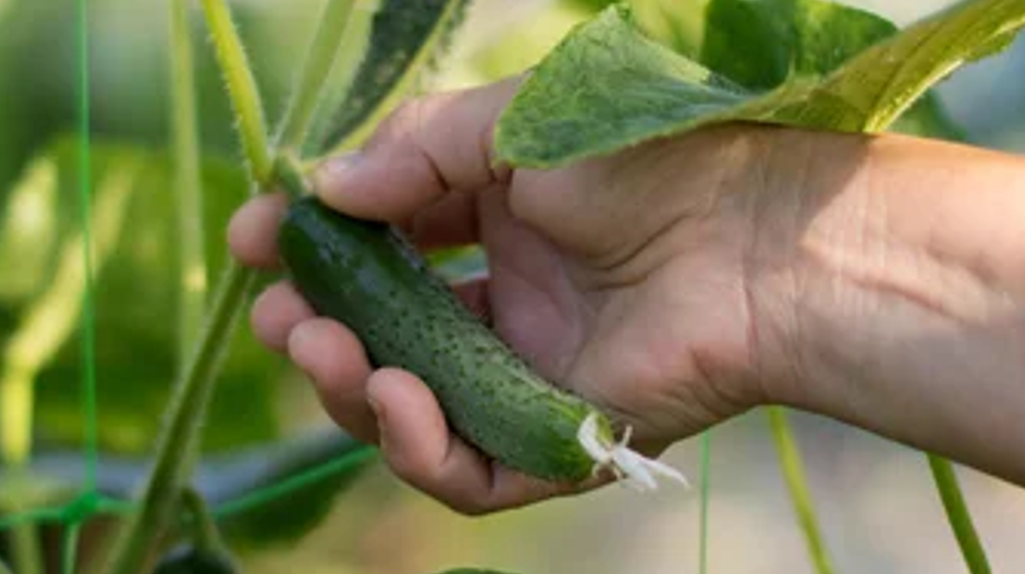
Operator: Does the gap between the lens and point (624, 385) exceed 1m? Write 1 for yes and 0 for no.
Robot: 0
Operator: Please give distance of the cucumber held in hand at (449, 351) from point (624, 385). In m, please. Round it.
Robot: Straight line: 0.04m.
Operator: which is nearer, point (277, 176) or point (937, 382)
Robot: That would be point (937, 382).
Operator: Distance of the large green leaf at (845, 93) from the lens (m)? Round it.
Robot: Somewhere near 0.70m.
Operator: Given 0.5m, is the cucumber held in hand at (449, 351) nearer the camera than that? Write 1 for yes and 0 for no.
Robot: 0
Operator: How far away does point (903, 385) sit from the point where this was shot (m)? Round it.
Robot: Around 0.69m.
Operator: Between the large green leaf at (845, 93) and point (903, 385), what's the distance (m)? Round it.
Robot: The distance is about 0.07m.
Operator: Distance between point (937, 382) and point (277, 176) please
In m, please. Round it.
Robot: My estimate is 0.19m.
